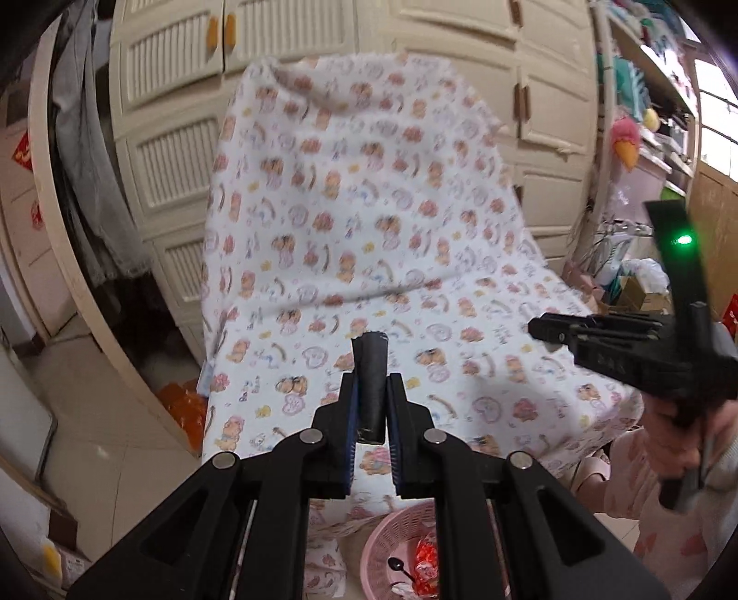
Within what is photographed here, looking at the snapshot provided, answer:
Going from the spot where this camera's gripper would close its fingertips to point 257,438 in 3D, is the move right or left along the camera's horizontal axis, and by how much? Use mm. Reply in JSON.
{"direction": "left", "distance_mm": 111}

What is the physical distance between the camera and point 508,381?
11.57 inches

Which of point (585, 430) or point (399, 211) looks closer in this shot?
point (585, 430)

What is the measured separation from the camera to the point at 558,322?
0.18 meters

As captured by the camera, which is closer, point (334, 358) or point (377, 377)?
point (377, 377)

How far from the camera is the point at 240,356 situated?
346 millimetres

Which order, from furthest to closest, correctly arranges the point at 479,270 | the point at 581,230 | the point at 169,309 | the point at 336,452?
the point at 581,230
the point at 169,309
the point at 479,270
the point at 336,452

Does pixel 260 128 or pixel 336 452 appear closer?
pixel 336 452

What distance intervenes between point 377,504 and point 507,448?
133 mm

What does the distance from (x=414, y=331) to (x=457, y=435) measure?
0.16 metres

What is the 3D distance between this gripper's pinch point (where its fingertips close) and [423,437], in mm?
58

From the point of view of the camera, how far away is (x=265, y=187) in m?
0.40

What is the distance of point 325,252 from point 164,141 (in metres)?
0.41

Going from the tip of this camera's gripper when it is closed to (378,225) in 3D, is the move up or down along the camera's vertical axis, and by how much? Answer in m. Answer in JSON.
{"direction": "up", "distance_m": 0.158}

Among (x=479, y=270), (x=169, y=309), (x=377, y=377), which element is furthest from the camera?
(x=169, y=309)

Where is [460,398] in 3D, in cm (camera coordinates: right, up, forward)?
(10.0, -9.7, 28.3)

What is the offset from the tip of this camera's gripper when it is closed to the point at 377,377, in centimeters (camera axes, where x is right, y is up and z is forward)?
(0.5, 0.7, -1.8)

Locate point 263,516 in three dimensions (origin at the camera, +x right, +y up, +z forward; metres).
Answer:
(-0.022, -0.043, 0.044)

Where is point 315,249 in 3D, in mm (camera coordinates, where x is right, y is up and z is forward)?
(-79, 89, 420)

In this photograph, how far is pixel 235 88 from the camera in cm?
35.2

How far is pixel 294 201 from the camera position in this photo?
16.18 inches

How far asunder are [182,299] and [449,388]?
625 millimetres

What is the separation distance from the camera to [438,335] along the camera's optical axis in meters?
0.36

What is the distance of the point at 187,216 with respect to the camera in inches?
18.74

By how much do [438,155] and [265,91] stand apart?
304mm

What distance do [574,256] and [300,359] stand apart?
3.366 feet

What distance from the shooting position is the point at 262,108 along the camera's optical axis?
343 mm
